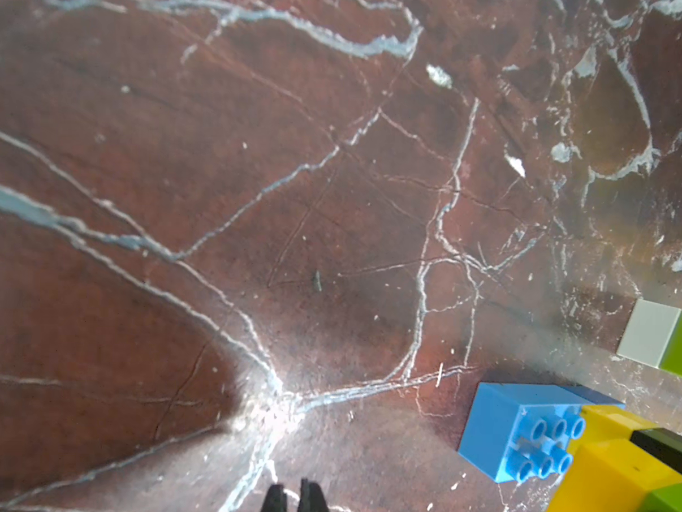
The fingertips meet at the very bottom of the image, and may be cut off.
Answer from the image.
(1) from the fingertips, is the blue brick at 525,420 under 0.22 m away
Write 1 for yes and 0 for no.
Solution: 1
(2) How far in the gripper's pointing direction does the yellow brick at 612,477 lie beyond the fingertips (meters)?
Solution: Around 0.028 m
(3) To center the gripper on the yellow brick at 612,477, go left or right?
Solution: Right
